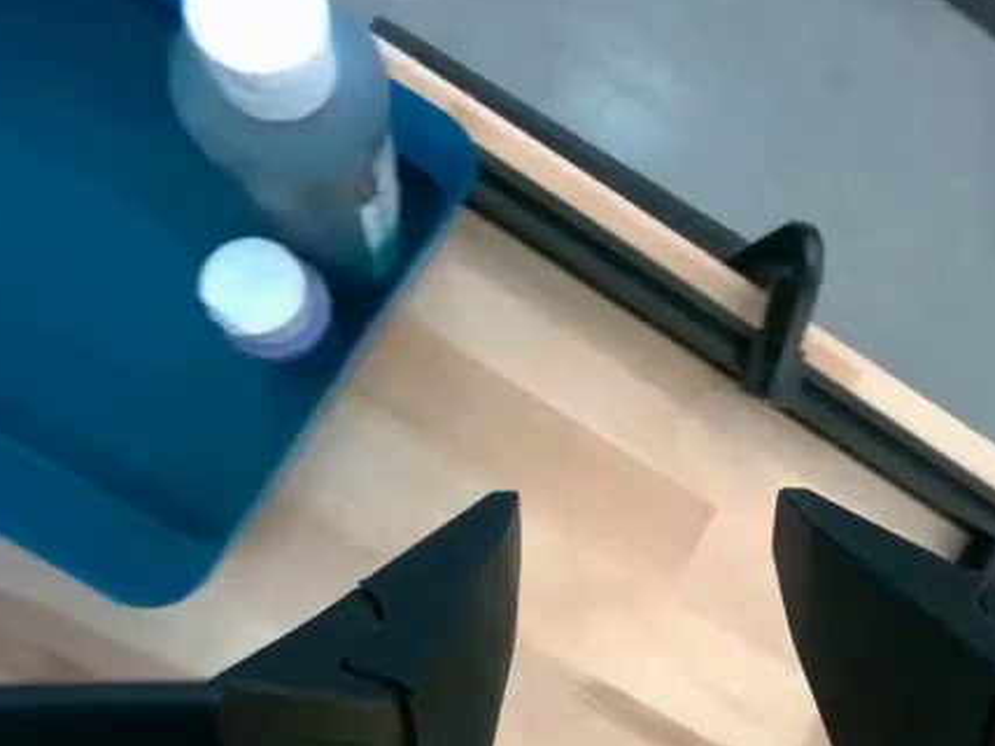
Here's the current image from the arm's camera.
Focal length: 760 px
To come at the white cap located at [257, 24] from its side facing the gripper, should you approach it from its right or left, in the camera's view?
right
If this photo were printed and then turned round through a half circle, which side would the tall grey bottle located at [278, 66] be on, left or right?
right
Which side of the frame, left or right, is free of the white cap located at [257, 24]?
right
